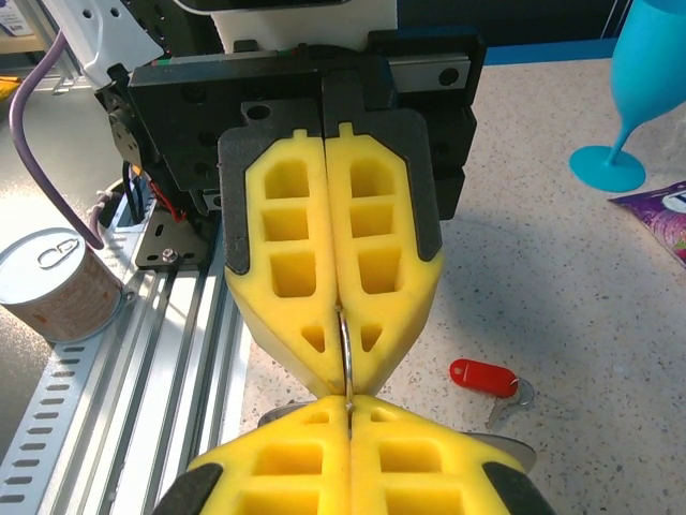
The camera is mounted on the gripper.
Q: If a spotlight sweeping sideways lit the red key at pixel (487, 378) first and then the blue goblet, which way was it moving, left or right?
A: right
B: left
A: A
Q: If someone pokes the left side of the red key at pixel (487, 378) from the camera's perspective, does it slide farther or closer with respect to the blue goblet?
A: farther
B: closer
A: B
